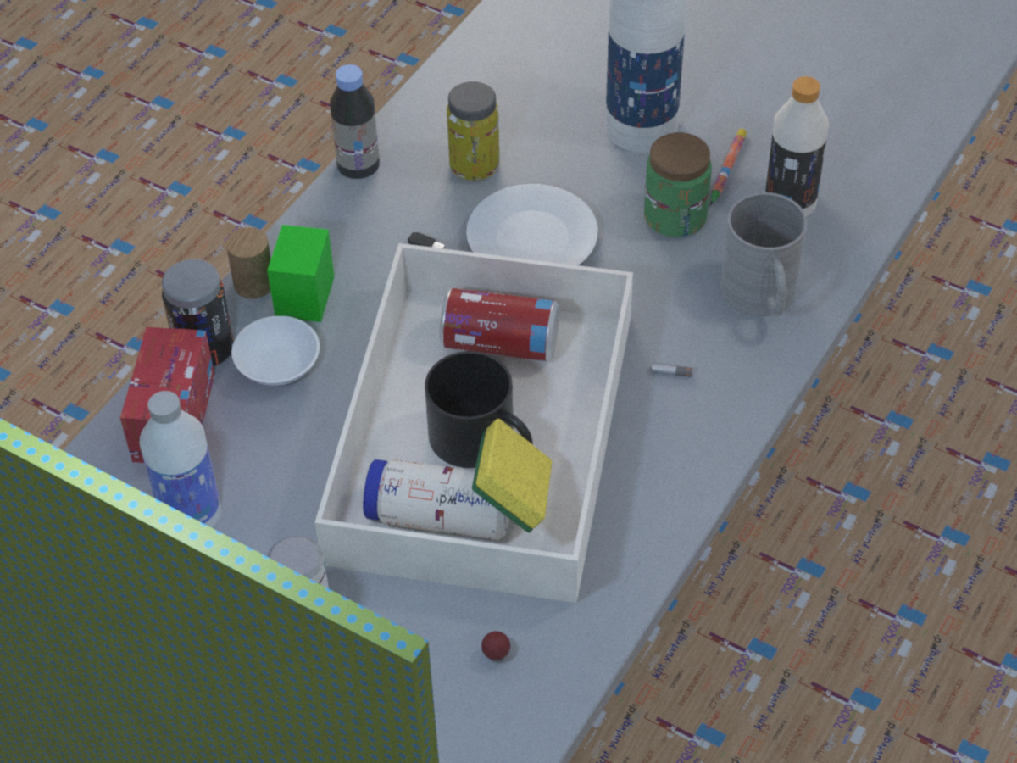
From where the picture was taken, the surface at (x=208, y=105) is about 3.5 metres away.
The depth of the jar at (x=430, y=499) is 1.9 metres.
The estimated distance from the battery at (x=671, y=370) to the jar at (x=430, y=499) is 0.3 metres.
The camera is separated from the battery at (x=671, y=370) by 2.1 metres.
The box at (x=169, y=370) lies at roughly 2.0 metres from the camera.
The distance from the camera to the surface at (x=444, y=531) is 1.9 metres.
